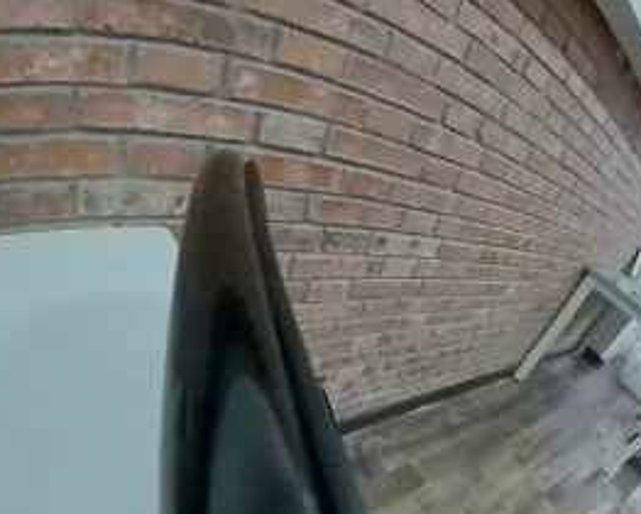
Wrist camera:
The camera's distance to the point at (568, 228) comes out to 1286 millimeters.
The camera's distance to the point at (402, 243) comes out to 845 millimeters.
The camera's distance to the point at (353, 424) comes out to 1174 millimeters.
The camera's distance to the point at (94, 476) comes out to 184 millimeters.
